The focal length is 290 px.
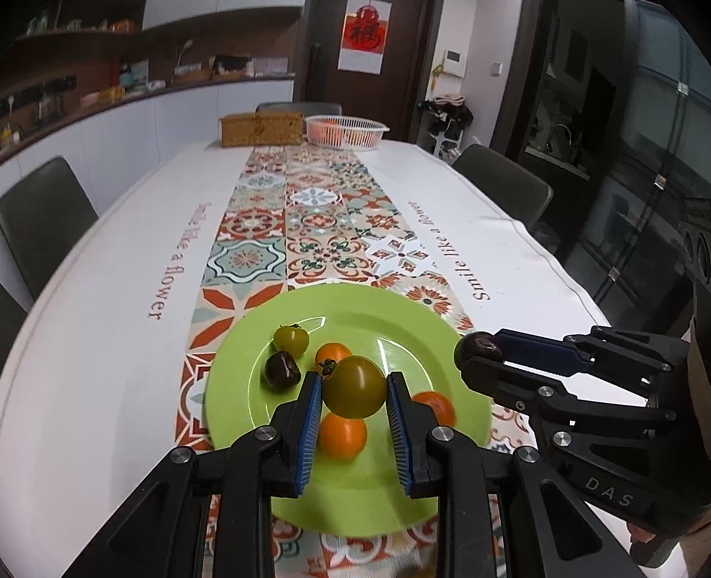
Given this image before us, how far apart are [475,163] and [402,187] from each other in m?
0.32

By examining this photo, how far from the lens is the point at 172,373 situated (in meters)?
0.20

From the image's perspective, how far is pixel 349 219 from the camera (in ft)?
1.45

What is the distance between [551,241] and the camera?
183.0 centimetres

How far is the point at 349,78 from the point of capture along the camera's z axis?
178.7 centimetres

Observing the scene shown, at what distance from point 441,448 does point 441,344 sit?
0.19 metres

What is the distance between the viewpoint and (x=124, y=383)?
0.18 meters

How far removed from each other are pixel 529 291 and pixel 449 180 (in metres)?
0.45

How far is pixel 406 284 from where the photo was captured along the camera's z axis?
0.34 metres

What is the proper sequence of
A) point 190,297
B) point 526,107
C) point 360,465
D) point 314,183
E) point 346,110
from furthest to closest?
point 346,110
point 526,107
point 314,183
point 190,297
point 360,465

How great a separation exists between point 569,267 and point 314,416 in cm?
159.5

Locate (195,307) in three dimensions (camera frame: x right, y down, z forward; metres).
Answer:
(-0.165, 0.017, 0.265)

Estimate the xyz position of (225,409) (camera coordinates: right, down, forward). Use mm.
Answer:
(-91, 83, 174)

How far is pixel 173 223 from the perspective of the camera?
38.8 cm

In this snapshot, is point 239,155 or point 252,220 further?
point 239,155

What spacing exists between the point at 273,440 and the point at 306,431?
12mm

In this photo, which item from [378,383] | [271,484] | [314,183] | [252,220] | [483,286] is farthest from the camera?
[314,183]

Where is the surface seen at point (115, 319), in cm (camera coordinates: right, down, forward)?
(-26.3, 2.8, 23.3)

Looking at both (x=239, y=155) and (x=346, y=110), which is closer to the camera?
(x=239, y=155)

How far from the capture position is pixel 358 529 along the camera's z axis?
12.4 cm

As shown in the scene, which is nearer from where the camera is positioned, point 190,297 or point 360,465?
point 360,465

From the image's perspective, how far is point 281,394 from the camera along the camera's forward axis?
203 mm

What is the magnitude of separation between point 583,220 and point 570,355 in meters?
1.43
